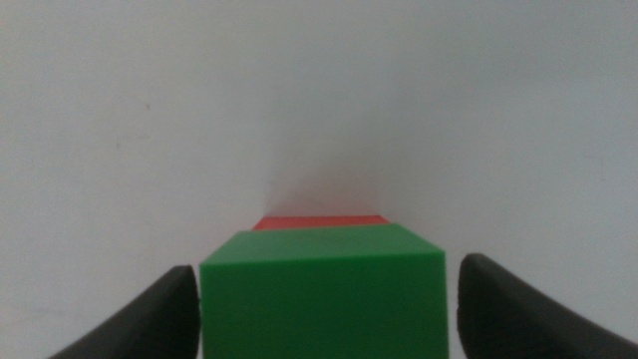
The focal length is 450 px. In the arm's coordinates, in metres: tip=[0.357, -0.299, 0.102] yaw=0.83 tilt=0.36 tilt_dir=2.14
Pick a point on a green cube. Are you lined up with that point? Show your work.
Green cube: at (329, 292)
Going straight down, the gripper lands at: (333, 297)
Error right in the picture ≈ -0.004 m
Error up in the picture ≈ 0.009 m
Picture right, in the arm's axes = (cos(yaw), sin(yaw)) = (cos(0.83), sin(0.83)) = (0.675, 0.738)
Picture up, in the arm's axes = (-sin(yaw), cos(yaw)) = (-0.738, 0.675)
Move = error right × picture right + error up × picture up = -0.004 × (0.675, 0.738) + 0.009 × (-0.738, 0.675) = (-0.009, 0.003) m
Goal = tip + move = (0.357, -0.299) + (-0.009, 0.003) = (0.348, -0.296) m
Length of the move = √((-0.009)² + 0.003²) = 0.009 m
Lined up (within 0.02 m)? 0.009 < 0.02, so yes
